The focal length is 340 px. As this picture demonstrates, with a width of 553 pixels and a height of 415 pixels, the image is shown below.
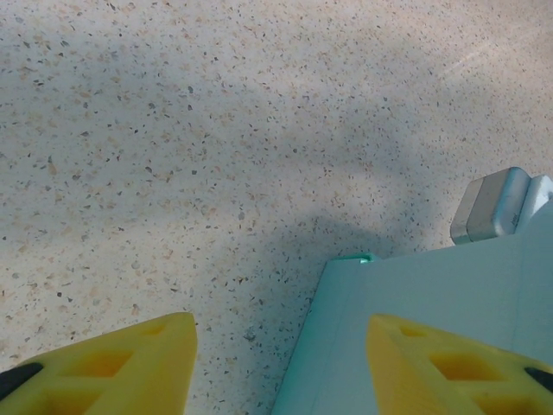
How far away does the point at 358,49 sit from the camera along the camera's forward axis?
28.3 cm

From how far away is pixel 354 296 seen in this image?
0.196 meters

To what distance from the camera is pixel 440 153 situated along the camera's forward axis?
0.315 meters

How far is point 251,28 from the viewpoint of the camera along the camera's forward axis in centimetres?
23.5

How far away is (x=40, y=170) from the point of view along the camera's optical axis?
0.164 metres

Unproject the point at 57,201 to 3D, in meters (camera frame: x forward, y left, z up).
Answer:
(0.165, 0.109, 0.003)

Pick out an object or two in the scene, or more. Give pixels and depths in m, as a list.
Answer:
- desk (216, 129): 0.211 m

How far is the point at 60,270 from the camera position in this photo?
0.530 ft

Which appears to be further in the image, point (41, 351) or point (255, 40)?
point (255, 40)

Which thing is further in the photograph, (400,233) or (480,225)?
(400,233)

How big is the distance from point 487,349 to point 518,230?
0.303 feet

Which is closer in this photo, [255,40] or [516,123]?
[255,40]

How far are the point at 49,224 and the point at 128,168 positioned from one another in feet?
0.153

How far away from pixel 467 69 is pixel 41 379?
1.409 ft

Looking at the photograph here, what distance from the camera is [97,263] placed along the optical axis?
16.9 cm

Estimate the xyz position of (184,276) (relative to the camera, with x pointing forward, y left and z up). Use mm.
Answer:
(189, 52, -39)

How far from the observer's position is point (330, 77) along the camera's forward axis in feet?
0.864

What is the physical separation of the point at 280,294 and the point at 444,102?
0.256m
